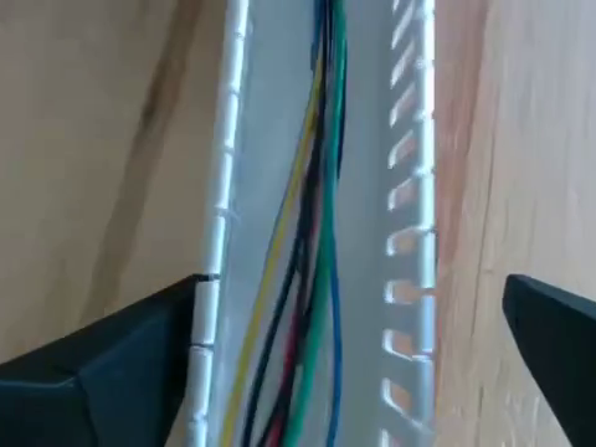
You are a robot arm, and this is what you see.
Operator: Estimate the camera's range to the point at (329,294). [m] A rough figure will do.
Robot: About 0.13 m from the camera.
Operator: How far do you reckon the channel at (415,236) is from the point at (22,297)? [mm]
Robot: Close to 126 mm.
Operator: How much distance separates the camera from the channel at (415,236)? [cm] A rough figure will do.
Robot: Estimated at 14 cm.
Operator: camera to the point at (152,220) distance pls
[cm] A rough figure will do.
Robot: The depth is 13 cm.
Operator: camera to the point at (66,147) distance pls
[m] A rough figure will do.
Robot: That's 0.14 m.
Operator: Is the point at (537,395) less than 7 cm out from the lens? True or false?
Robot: False.
